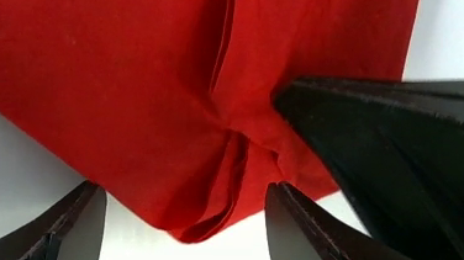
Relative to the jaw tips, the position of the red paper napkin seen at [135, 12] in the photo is higher.
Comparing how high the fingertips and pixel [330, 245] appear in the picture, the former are higher.
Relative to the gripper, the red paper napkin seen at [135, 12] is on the left.
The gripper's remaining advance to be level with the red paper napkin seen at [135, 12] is 1.1in.
